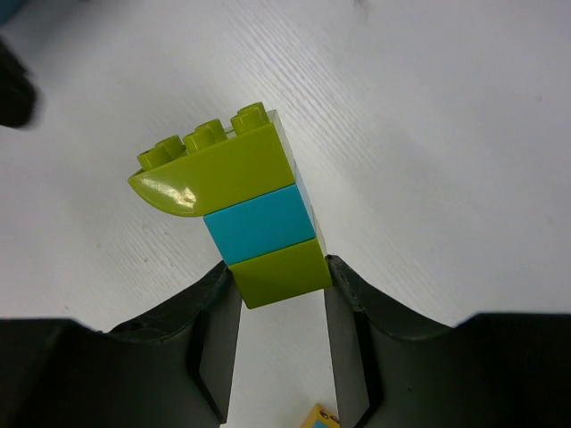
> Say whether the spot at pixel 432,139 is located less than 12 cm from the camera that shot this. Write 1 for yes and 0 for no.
0
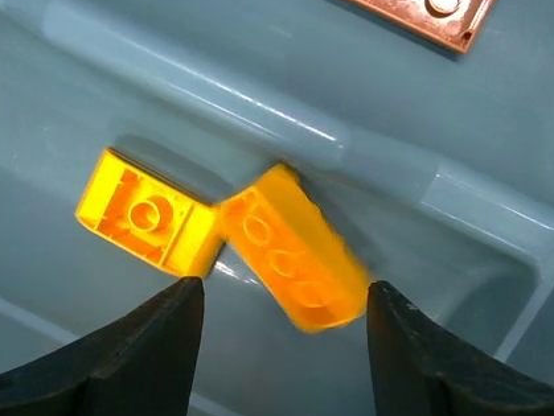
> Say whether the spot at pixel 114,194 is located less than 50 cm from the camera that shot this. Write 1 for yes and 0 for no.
1
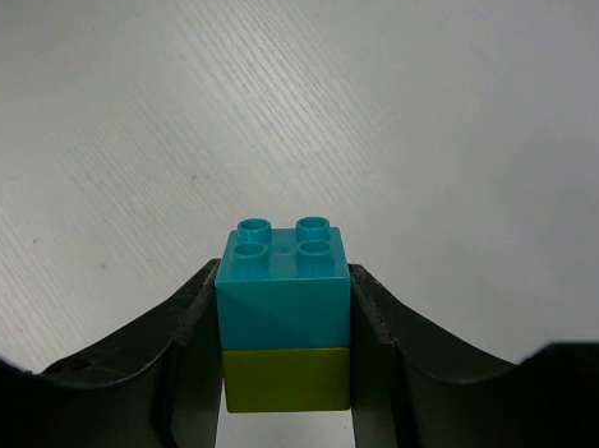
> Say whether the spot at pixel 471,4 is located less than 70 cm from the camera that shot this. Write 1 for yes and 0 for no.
1
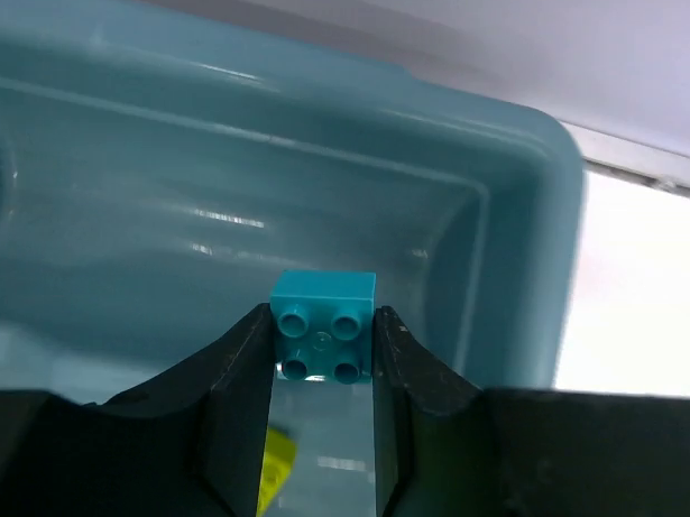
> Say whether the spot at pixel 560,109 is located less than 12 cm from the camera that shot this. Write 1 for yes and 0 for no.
0
